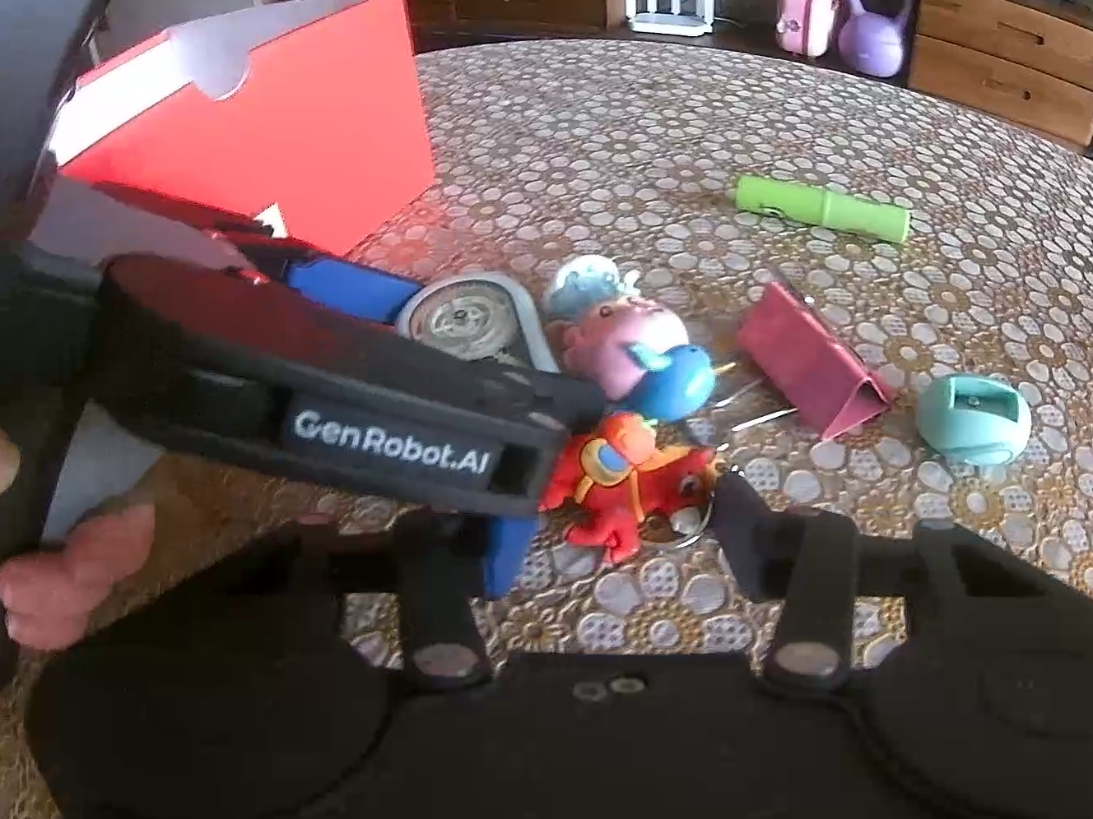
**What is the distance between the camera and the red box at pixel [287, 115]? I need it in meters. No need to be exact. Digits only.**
0.21

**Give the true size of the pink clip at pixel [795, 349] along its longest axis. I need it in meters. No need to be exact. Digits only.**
0.05

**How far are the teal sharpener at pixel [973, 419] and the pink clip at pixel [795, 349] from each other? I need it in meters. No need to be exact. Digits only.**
0.06

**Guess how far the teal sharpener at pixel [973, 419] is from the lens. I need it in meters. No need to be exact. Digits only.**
0.16

